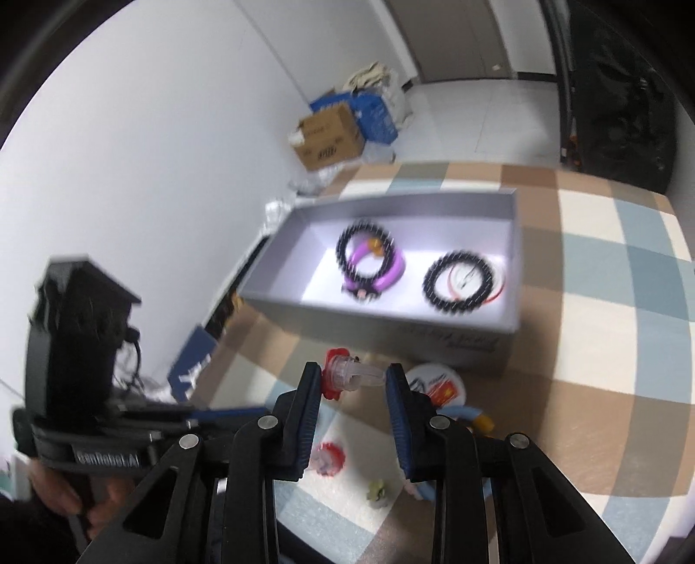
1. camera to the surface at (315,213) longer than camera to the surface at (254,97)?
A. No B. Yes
A
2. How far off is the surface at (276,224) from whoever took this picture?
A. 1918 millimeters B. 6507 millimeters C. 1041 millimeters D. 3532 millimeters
C
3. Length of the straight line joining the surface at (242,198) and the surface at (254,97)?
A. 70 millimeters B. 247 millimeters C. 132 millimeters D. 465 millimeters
D
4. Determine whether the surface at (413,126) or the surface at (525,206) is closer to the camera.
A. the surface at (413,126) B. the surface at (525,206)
B
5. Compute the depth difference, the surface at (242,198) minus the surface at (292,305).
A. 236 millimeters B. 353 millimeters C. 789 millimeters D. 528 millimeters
C
